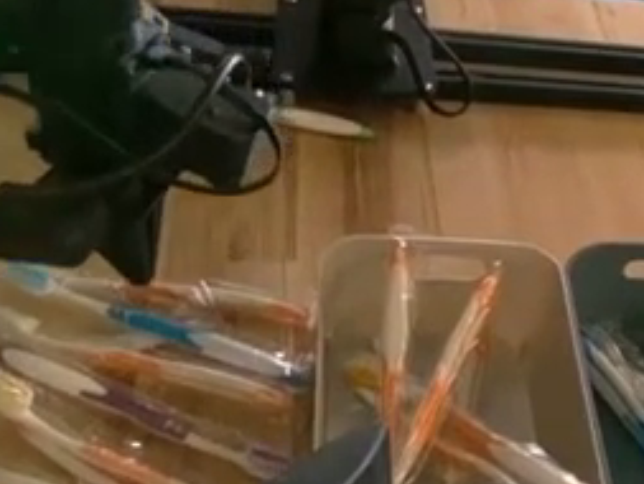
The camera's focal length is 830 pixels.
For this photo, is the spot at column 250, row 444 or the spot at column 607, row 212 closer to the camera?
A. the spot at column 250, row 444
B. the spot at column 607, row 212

A.

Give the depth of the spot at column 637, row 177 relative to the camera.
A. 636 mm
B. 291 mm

A.

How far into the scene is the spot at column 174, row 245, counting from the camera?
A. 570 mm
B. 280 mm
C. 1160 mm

A.

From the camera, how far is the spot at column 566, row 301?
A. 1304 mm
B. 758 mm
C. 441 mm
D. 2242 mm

C.

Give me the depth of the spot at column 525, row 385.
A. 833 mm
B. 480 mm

B.

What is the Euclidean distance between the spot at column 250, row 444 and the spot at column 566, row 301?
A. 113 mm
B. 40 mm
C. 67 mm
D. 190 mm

D.

